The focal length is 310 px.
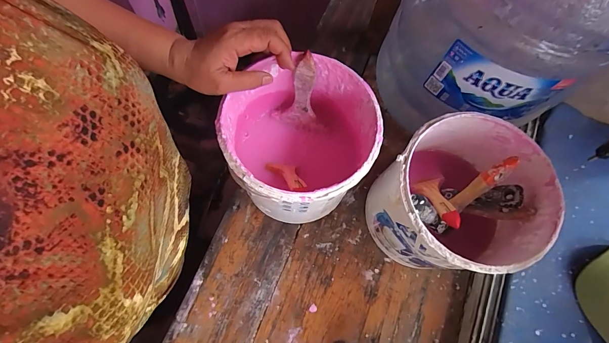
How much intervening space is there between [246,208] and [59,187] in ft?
1.010

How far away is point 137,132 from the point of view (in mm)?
251

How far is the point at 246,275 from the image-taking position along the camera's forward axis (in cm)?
47.5

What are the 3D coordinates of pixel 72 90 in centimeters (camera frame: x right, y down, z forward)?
(-15.9, -5.5, 21.4)

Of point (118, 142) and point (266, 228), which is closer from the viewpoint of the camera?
point (118, 142)

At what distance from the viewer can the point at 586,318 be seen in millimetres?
452

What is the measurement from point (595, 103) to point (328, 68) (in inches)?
21.32

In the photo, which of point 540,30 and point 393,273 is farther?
point 393,273

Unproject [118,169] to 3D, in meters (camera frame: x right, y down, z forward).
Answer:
(-0.141, -0.002, 0.238)

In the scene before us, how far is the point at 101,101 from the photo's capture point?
0.751ft

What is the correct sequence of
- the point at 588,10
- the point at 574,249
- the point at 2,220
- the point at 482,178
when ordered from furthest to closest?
1. the point at 574,249
2. the point at 482,178
3. the point at 588,10
4. the point at 2,220

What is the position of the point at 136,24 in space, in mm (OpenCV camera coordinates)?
(-186, -163, 347)

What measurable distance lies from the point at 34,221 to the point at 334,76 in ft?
1.067

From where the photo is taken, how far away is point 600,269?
1.494ft

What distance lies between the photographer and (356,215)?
1.681 ft

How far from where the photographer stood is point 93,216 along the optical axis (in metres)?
0.223

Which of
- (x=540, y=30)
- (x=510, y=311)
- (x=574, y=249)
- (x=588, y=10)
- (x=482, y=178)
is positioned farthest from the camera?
(x=574, y=249)

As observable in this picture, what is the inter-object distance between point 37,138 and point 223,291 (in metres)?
0.336

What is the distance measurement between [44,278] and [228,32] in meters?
0.261

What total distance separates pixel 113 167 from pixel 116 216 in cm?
3.7

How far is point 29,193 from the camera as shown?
200 millimetres

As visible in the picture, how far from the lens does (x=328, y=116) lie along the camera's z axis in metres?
0.464

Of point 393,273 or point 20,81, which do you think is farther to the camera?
point 393,273
